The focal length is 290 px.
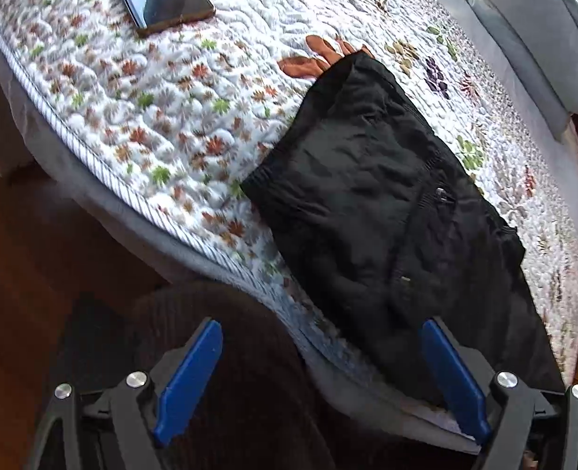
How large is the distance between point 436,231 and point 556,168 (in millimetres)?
910

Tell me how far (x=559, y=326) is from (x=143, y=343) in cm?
86.6

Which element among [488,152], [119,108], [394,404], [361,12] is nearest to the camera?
[119,108]

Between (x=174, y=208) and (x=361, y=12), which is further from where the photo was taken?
(x=361, y=12)

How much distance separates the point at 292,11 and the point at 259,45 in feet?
0.25

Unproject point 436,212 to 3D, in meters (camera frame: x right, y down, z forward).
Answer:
(0.124, -0.020, 0.222)

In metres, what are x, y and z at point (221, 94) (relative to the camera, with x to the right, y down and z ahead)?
(-0.051, -0.102, 0.190)

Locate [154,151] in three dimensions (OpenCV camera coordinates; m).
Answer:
(-0.092, -0.056, 0.175)

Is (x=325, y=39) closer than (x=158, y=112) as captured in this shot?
No

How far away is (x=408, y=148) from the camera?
0.22m

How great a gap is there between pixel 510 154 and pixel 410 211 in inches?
18.98

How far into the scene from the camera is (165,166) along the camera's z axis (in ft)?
0.58

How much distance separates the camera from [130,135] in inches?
6.59

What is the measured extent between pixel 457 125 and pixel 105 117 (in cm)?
43.6

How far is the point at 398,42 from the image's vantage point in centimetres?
32.4

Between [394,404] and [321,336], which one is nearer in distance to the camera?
[321,336]

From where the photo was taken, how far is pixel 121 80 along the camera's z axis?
0.16 metres

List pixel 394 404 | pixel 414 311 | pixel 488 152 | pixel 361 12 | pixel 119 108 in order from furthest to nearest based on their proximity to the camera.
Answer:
pixel 488 152
pixel 361 12
pixel 394 404
pixel 414 311
pixel 119 108

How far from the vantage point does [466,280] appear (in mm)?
243

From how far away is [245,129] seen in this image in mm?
195

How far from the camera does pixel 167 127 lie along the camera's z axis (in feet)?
0.58

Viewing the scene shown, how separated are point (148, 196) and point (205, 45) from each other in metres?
0.13

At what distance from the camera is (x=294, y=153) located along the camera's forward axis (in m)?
0.18
